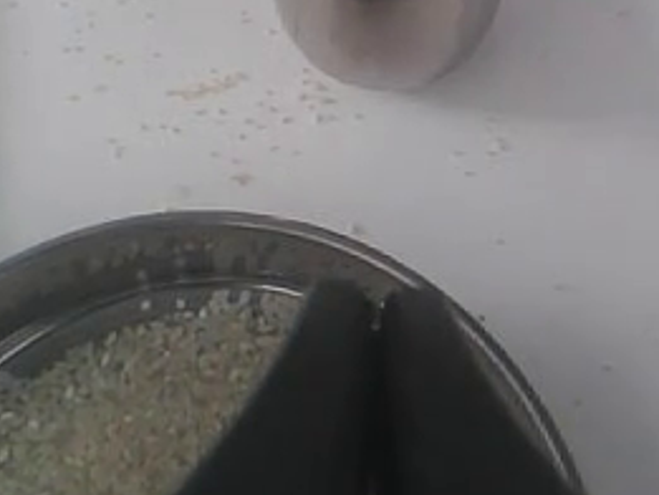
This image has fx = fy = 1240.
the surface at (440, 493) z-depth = 84 millimeters
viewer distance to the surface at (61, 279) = 366 millimeters
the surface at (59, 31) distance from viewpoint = 436 millimeters
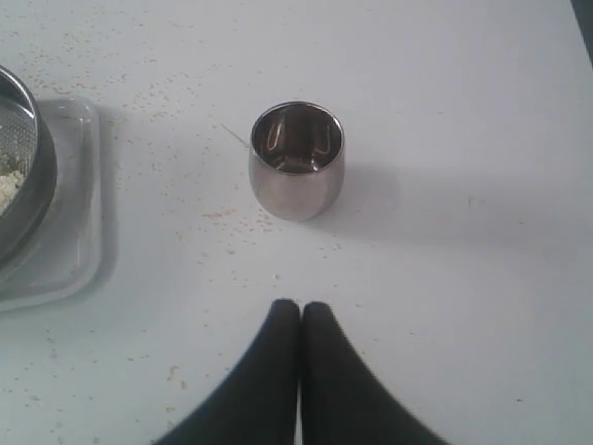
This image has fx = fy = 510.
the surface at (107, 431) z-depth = 340 millimeters
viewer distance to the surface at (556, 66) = 505 millimeters
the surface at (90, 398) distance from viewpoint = 350 millimeters
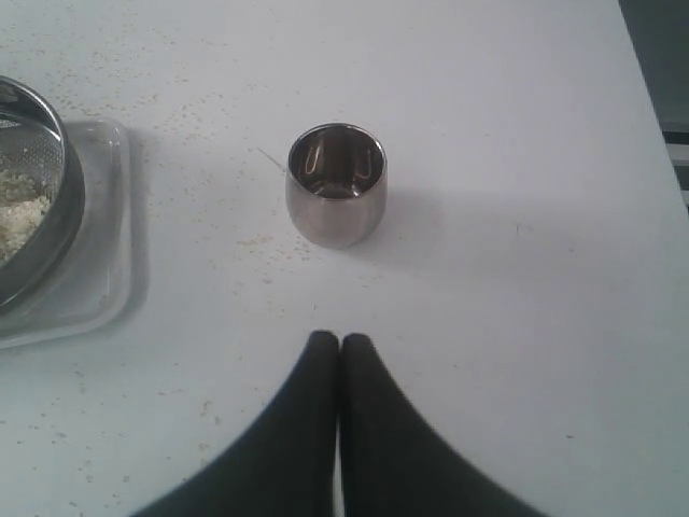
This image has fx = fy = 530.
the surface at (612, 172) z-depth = 452 millimeters
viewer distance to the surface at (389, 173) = 452 millimeters
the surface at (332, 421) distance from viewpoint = 86 millimeters
